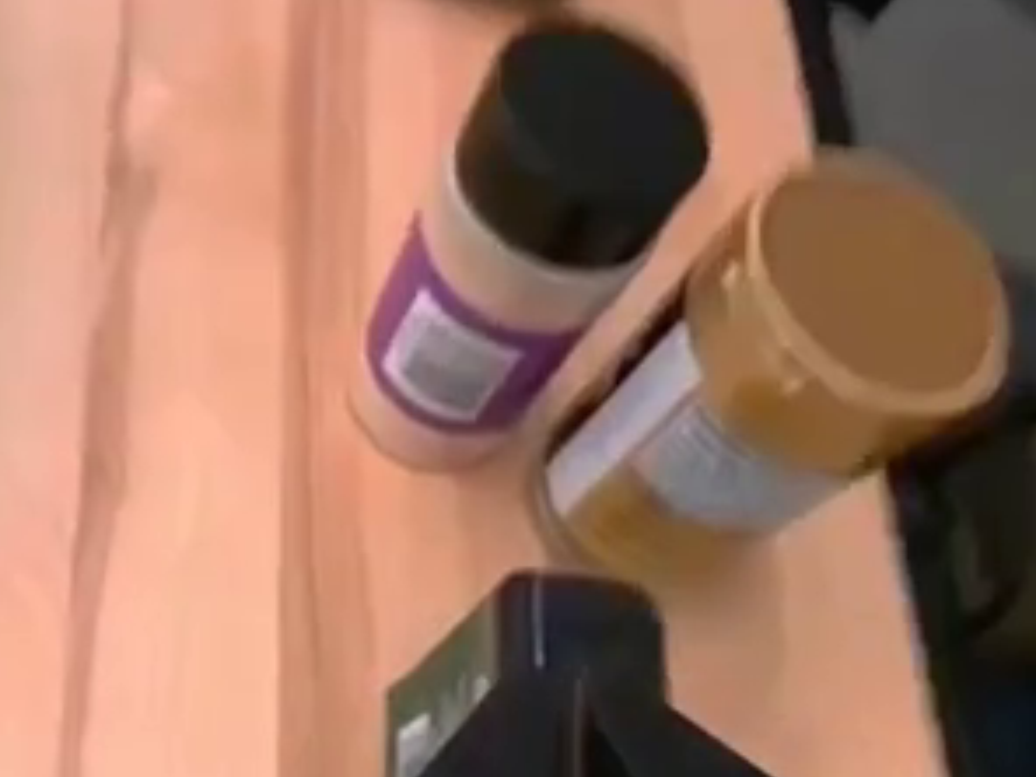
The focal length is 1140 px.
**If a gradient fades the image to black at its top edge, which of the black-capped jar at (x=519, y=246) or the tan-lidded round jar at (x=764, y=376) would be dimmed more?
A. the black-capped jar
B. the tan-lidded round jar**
A.

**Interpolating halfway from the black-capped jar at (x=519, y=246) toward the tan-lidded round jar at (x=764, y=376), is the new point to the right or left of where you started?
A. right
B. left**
A.

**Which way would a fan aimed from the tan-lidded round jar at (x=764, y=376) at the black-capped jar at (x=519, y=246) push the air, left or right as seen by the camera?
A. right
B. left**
B.

